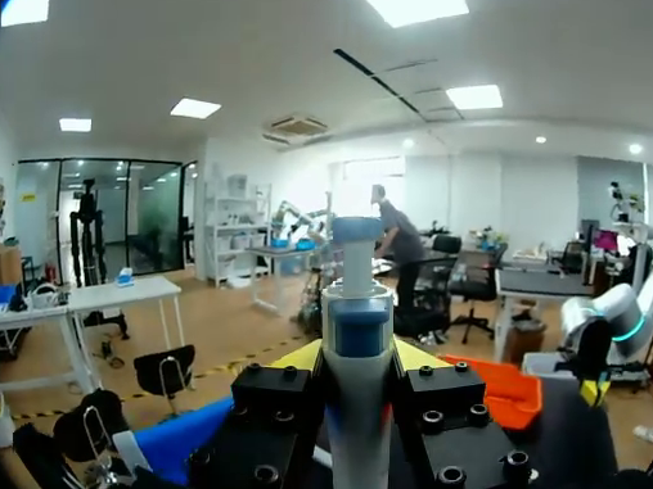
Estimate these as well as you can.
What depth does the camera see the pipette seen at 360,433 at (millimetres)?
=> Its depth is about 85 mm.
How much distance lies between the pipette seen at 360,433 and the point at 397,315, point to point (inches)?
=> Approximately 69.0 in.
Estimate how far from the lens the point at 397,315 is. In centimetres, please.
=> 173.0 cm from the camera.
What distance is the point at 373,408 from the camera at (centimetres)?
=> Approximately 8.8 cm.
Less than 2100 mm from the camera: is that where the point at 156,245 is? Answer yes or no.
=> No
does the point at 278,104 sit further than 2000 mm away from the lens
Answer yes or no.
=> Yes
